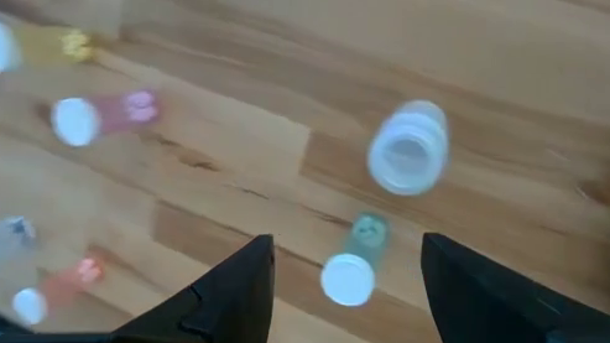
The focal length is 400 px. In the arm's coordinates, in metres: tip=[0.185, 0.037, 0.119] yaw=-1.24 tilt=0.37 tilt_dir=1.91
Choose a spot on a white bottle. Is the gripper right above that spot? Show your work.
White bottle: at (408, 150)
Where the gripper would land: (403, 169)
Error right in the image ≈ 0.001 m
Error up in the image ≈ 0.008 m
Image right, in the arm's axes = (cos(yaw), sin(yaw)) = (cos(-1.24), sin(-1.24)) = (0.325, -0.946)
Image up, in the arm's axes = (-sin(yaw), cos(yaw)) = (0.946, 0.325)
Move = error right × image right + error up × image up = 0.001 × (0.325, -0.946) + 0.008 × (0.946, 0.325) = (0.008, 0.002) m
New position = tip + move = (0.185, 0.037) + (0.008, 0.002) = (0.193, 0.039) m
Distance to move = √(0.008² + 0.002²) = 0.008 m
Lined up (within 0.02 m)? 0.008 < 0.02, so yes
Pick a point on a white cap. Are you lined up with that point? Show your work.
White cap: at (348, 273)
Where the gripper would land: (403, 169)
Error right in the image ≈ -0.022 m
Error up in the image ≈ -0.056 m
Image right, in the arm's axes = (cos(yaw), sin(yaw)) = (cos(-1.24), sin(-1.24)) = (0.325, -0.946)
Image up, in the arm's axes = (-sin(yaw), cos(yaw)) = (0.946, 0.325)
Move = error right × image right + error up × image up = -0.022 × (0.325, -0.946) + (-0.056) × (0.946, 0.325) = (-0.060, 0.003) m
New position = tip + move = (0.185, 0.037) + (-0.060, 0.003) = (0.125, 0.040) m
Distance to move = √((-0.060)² + 0.003²) = 0.060 m
Lined up (within 0.02 m)? 0.060 ≥ 0.02, so no
